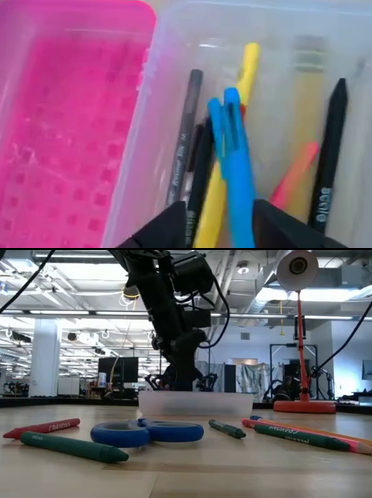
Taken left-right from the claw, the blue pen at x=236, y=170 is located 13 mm right.
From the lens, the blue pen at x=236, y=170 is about 161 mm away.
